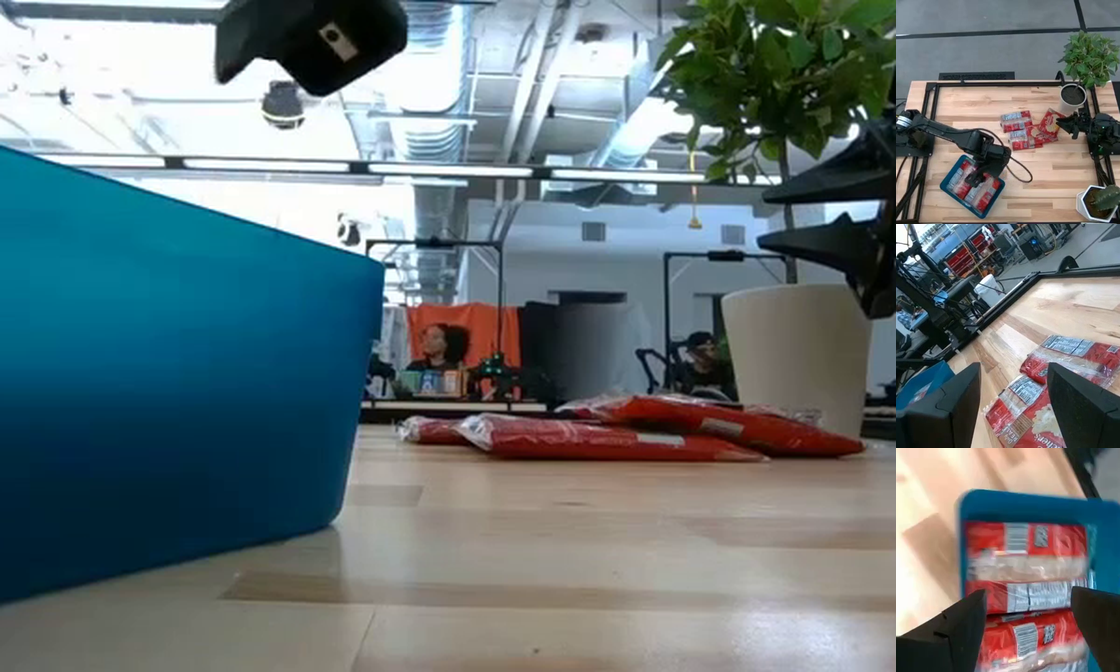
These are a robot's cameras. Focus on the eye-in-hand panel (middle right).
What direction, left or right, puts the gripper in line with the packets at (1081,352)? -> right
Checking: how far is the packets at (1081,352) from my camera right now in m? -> roughly 0.347 meters
